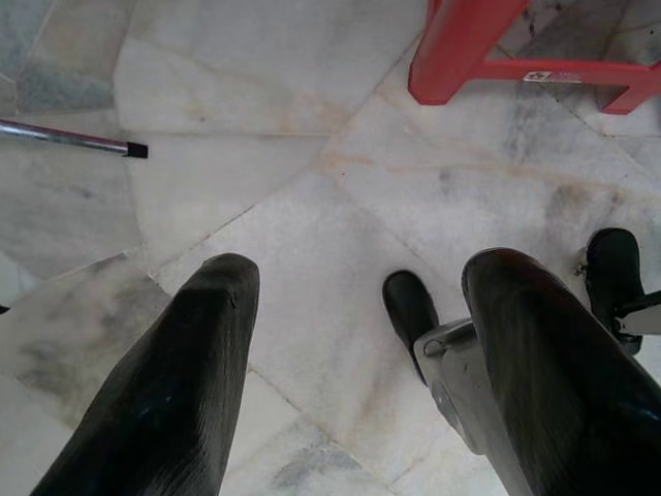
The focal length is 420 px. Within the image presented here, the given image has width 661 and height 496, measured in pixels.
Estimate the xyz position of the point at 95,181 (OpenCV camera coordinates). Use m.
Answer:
(-0.397, -0.111, 0.684)

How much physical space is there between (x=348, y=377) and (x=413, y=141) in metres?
0.387

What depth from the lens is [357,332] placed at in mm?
671

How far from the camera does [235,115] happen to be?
0.664m

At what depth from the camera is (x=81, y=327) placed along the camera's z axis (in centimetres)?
70.4

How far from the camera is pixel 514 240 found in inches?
25.89

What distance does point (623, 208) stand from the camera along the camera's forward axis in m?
0.646

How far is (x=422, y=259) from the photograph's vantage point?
2.175ft

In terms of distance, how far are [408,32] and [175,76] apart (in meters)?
0.374

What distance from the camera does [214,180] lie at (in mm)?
671

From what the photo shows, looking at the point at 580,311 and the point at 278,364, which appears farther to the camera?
the point at 278,364

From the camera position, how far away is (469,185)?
25.76 inches

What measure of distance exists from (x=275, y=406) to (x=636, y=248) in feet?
1.998

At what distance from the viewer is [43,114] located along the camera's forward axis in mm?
685

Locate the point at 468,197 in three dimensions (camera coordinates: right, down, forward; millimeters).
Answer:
(203, -80, 656)

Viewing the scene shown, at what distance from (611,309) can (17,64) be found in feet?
3.313

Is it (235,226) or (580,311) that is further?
(235,226)

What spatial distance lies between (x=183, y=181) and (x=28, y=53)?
334 millimetres

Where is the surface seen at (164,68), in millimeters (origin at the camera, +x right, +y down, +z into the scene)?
(-277, -289, 668)

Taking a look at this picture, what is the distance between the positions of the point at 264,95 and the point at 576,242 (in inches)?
21.19
